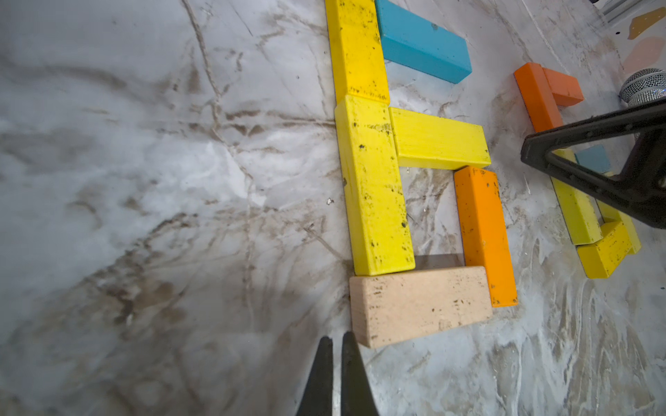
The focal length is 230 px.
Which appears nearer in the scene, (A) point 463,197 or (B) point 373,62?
(B) point 373,62

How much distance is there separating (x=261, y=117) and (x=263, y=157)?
0.020 metres

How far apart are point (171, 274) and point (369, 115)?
11.6 cm

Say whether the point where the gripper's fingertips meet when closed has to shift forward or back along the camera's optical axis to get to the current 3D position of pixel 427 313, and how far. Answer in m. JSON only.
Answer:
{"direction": "forward", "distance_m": 0.023}

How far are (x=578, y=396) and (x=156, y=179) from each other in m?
0.317

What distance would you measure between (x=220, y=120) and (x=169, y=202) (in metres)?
0.042

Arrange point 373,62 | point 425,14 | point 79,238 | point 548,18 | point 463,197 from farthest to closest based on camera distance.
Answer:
point 548,18, point 425,14, point 463,197, point 373,62, point 79,238

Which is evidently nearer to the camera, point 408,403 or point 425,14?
point 408,403

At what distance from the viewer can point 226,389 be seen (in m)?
0.089

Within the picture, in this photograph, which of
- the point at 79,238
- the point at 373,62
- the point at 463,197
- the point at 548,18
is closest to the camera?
the point at 79,238

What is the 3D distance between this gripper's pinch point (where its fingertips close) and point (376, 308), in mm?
27

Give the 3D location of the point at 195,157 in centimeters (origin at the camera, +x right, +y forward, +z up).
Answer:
(-5.7, 10.0, 2.3)

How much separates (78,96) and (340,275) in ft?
0.410

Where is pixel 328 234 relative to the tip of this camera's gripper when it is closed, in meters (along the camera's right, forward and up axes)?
(-0.001, 0.024, 0.041)

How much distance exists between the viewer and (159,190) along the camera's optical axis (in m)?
0.092

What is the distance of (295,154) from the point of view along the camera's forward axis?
0.121 m

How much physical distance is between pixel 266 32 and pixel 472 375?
22.2 centimetres

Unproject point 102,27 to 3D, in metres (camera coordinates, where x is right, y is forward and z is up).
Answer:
(-0.092, 0.095, 0.072)

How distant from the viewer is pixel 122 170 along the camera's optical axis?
0.290ft

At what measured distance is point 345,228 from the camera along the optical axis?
0.409 feet

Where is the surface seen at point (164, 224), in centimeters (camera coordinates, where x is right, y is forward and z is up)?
(-6.4, 9.1, -0.3)

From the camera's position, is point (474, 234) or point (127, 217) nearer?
point (127, 217)

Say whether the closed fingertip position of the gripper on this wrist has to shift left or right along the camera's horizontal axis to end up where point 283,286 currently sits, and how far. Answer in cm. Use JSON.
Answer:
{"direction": "left", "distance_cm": 2.1}

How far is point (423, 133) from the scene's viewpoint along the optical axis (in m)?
0.145

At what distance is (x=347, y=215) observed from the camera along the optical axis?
0.123 m

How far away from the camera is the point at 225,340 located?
9.2cm

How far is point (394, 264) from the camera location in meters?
0.116
